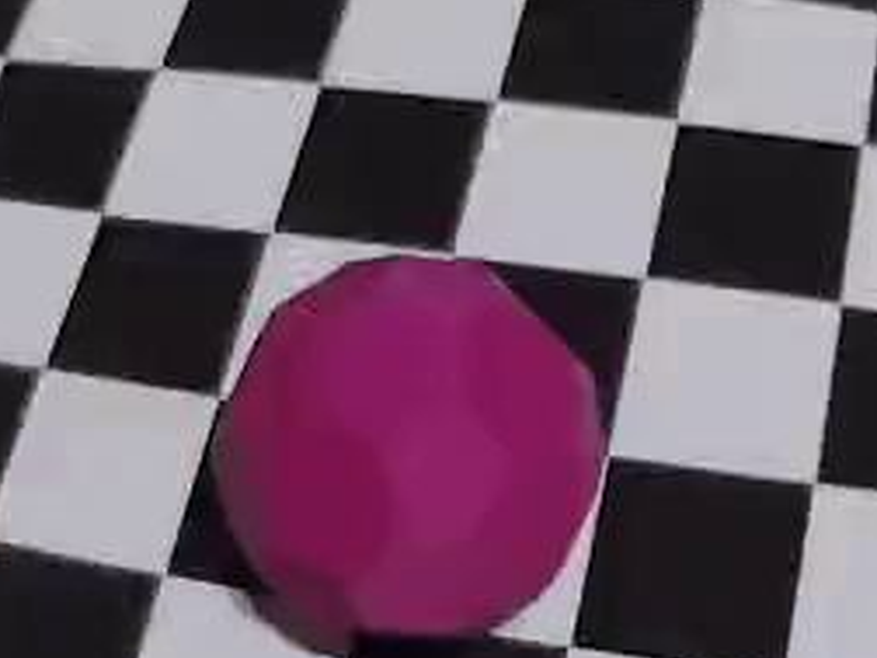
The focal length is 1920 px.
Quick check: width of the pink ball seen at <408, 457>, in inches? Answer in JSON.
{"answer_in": 1.3}
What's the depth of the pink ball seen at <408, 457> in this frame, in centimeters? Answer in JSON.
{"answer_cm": 15.2}
